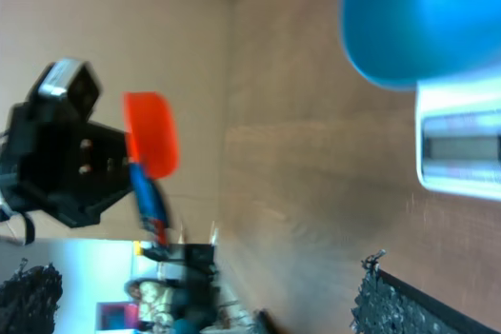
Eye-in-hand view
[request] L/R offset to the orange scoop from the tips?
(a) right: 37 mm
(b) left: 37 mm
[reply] b
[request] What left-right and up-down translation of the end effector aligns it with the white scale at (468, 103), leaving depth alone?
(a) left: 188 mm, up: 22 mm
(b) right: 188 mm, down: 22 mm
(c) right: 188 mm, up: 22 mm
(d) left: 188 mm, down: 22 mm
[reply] c
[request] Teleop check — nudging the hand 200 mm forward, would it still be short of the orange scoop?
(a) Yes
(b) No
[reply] b
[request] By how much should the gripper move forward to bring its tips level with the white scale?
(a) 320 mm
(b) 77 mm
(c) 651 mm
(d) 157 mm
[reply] d
